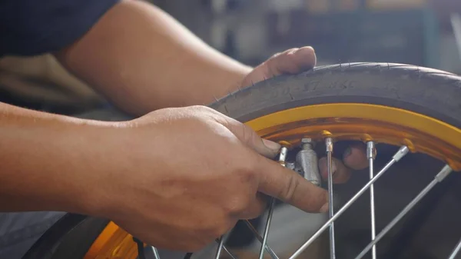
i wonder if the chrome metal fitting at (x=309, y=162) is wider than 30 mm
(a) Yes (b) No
(b) No
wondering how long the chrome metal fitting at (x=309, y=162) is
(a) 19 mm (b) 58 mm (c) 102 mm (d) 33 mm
(d) 33 mm
